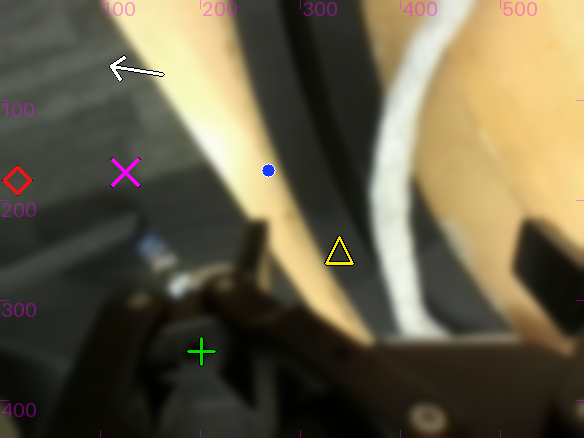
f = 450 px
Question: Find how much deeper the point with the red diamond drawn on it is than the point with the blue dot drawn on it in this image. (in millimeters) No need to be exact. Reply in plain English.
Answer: Around 1047 millimeters, I think.

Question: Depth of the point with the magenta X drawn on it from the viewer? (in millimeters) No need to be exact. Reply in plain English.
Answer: Looks like 1240 millimeters.

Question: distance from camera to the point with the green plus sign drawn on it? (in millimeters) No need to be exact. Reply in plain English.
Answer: Estimated at 115 millimeters.

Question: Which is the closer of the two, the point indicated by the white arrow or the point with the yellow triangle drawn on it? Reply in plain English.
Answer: Looks like the point with the yellow triangle drawn on it.

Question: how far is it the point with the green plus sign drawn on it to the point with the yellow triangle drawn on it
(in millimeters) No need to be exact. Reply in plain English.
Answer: About 125 millimeters apart.

